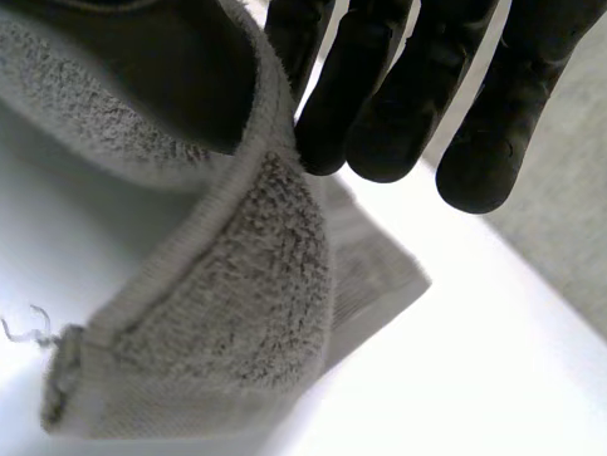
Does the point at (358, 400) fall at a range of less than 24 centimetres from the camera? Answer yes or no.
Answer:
No.
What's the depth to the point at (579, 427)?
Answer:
Approximately 42.1 centimetres.
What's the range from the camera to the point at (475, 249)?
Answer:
Approximately 58.7 centimetres.
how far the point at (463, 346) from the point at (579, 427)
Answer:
Approximately 12.7 centimetres.
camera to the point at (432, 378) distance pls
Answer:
Approximately 36.0 centimetres.
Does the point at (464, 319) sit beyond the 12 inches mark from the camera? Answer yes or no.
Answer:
Yes.
